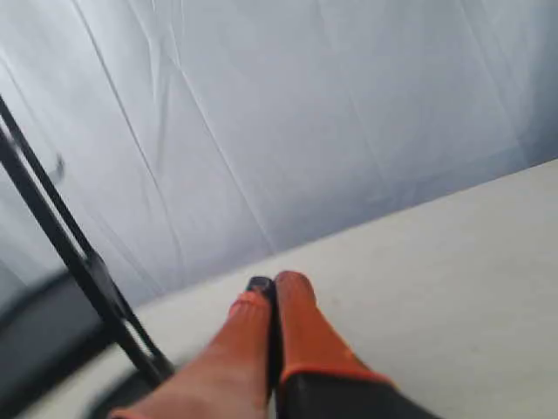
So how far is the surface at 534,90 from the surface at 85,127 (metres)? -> 0.758m
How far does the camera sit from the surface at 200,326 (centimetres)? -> 65.8cm
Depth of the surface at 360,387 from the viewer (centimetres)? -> 6.7cm
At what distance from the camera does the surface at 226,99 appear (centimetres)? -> 73.2cm
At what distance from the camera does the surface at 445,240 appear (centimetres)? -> 59.0cm
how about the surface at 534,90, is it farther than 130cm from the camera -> no
